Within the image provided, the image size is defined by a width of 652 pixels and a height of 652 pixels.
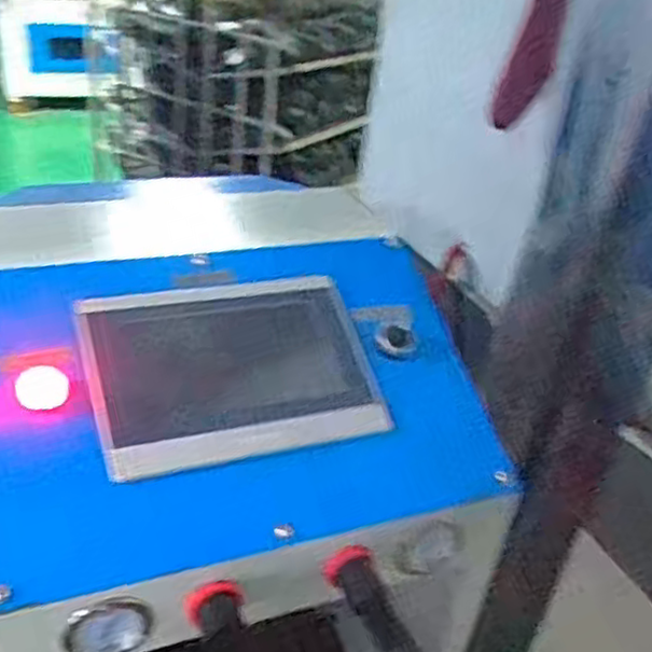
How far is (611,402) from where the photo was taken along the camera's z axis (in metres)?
1.097

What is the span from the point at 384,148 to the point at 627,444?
858 millimetres

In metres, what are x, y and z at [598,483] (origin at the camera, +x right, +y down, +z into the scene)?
(0.408, 0.237, 1.148)

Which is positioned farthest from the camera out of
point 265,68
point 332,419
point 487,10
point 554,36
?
point 265,68

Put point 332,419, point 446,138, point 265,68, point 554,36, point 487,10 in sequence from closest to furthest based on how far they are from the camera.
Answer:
point 332,419 → point 554,36 → point 487,10 → point 446,138 → point 265,68

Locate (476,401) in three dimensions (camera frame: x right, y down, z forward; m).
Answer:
(0.114, 0.058, 0.579)

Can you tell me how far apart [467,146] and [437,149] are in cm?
10.3

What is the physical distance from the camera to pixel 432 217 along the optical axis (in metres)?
1.561

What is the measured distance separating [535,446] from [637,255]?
36.1 centimetres

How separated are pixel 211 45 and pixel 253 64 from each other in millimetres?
123

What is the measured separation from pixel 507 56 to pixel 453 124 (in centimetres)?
20.0

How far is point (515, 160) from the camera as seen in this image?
50.57 inches

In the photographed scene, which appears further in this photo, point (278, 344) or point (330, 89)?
point (330, 89)

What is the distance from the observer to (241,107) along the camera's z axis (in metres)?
2.075

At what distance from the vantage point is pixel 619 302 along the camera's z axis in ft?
3.765

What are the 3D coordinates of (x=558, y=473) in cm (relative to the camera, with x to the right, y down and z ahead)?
(37.5, 23.9, 123.1)

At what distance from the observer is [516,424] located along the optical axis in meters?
1.313

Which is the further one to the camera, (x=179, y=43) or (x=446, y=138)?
(x=179, y=43)

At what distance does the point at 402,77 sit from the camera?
5.075 feet

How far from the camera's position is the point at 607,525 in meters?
1.151

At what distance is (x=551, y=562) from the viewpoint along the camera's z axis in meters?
1.294

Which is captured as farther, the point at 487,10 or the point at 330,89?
the point at 330,89

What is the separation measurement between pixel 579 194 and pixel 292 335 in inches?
30.21
